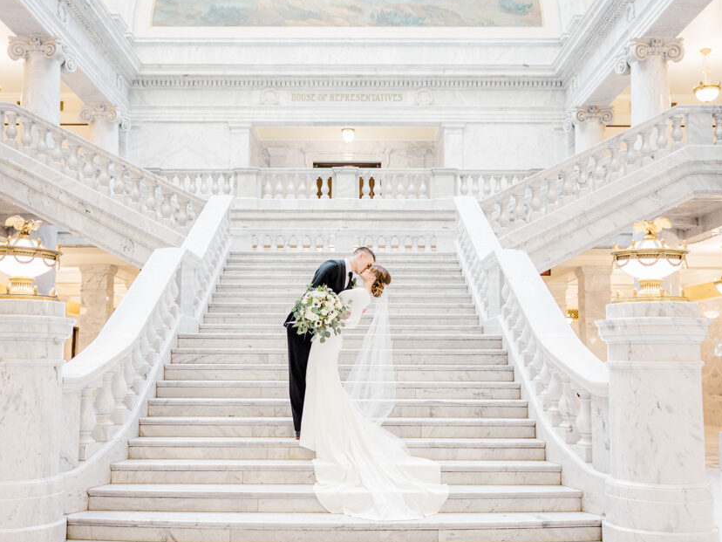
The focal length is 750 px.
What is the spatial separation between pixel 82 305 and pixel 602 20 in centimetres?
1379

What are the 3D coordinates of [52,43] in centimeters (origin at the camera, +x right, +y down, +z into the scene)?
(-616, -455, 1482)

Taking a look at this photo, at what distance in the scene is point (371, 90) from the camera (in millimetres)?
20464

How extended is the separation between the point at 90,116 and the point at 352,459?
15.6 metres

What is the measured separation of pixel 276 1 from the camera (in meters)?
20.8

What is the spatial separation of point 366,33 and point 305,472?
1701cm

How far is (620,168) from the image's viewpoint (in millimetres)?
12191

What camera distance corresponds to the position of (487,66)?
65.7ft

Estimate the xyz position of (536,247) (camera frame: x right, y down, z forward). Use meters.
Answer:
(2.76, -0.37, 11.79)

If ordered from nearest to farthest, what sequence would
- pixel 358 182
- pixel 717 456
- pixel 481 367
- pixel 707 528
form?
pixel 707 528 → pixel 481 367 → pixel 717 456 → pixel 358 182

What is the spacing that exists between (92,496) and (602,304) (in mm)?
14816

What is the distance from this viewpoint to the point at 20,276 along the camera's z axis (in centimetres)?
512

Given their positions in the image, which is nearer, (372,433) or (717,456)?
(372,433)

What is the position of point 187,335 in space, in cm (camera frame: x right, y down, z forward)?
(-198, 73, 846)

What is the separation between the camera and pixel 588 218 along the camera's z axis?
11896 mm

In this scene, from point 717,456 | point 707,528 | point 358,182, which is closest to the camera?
point 707,528

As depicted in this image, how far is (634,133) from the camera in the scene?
39.7 ft

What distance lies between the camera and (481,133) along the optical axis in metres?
20.4

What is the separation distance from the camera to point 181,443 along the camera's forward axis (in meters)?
6.36

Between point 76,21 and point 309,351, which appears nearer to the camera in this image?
point 309,351

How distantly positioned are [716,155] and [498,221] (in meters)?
3.43

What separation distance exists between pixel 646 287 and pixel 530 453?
1911mm

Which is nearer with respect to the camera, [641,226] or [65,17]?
[641,226]
